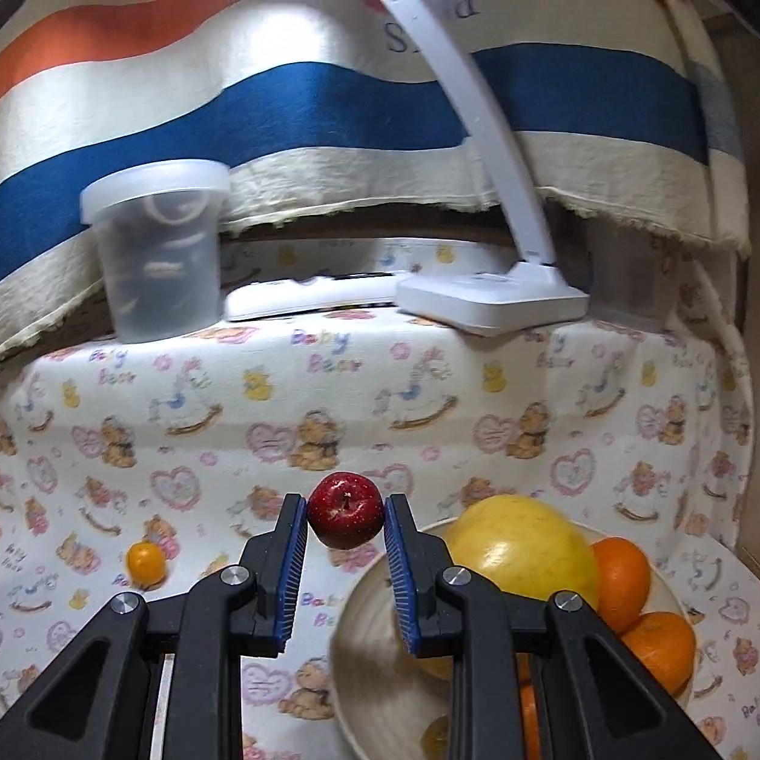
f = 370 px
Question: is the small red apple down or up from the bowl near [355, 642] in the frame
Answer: Up.

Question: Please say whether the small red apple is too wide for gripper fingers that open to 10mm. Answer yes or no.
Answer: Yes.

